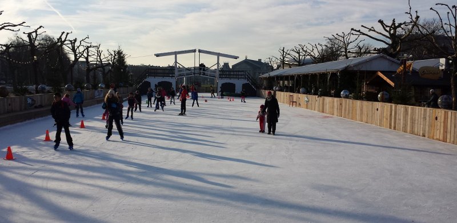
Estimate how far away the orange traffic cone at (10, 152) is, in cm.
846.1
